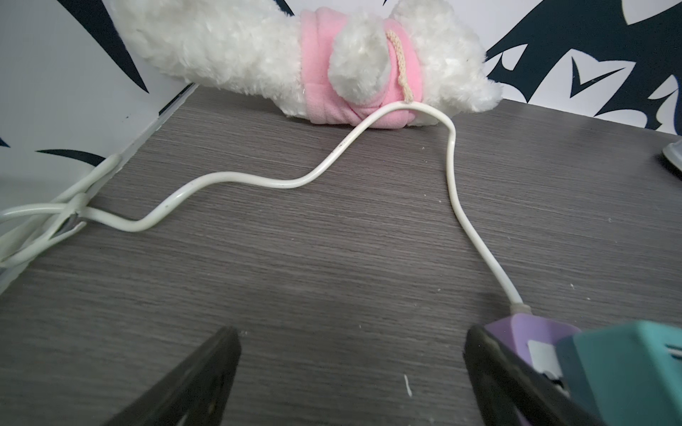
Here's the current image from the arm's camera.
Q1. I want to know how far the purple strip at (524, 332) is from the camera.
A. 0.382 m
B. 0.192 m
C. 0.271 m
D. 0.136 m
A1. D

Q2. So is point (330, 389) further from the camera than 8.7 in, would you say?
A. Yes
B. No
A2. B

